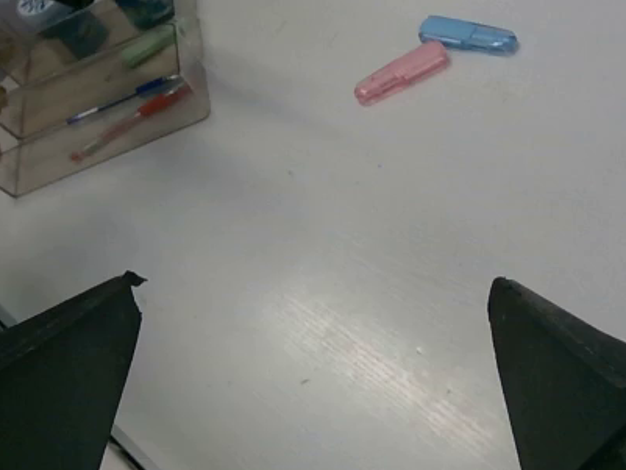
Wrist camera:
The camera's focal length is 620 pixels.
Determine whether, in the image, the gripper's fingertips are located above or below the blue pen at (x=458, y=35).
Below.
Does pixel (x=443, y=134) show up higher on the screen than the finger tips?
Yes.
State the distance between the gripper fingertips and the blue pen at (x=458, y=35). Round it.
17 inches.
